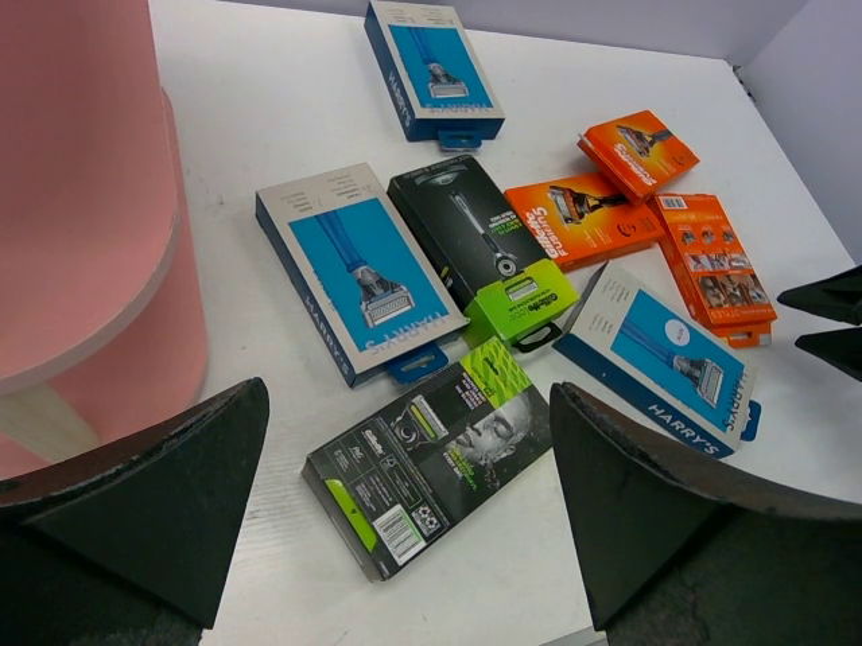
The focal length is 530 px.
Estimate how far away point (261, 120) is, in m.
0.538
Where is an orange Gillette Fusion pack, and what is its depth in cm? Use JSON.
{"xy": [582, 221], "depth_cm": 57.0}
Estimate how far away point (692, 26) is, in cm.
80.0
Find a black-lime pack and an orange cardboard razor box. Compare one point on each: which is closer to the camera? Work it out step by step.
Black-lime pack: at (507, 285), depth ≈ 46.6 cm
Orange cardboard razor box: at (725, 296), depth ≈ 58.3 cm
Compare the depths: 46.6 < 58.3
Answer: black-lime pack
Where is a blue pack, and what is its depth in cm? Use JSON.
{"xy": [441, 93], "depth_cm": 58.4}
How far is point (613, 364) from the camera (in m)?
0.486
